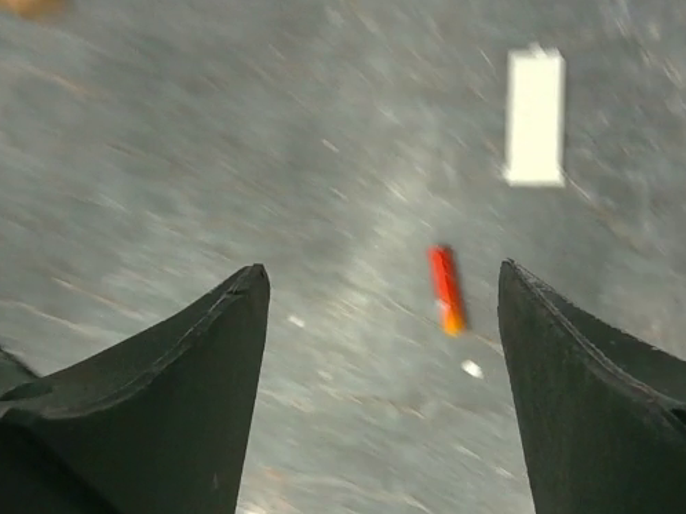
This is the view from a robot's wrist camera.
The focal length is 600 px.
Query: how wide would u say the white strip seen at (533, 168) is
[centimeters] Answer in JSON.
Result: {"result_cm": 2.5}
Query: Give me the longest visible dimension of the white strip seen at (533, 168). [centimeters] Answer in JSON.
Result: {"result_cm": 6.6}
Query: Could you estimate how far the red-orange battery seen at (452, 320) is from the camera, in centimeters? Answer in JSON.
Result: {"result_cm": 29.2}
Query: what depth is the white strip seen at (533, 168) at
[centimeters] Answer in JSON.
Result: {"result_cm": 28.4}
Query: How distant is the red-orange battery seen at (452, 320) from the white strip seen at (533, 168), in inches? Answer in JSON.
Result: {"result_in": 3.3}
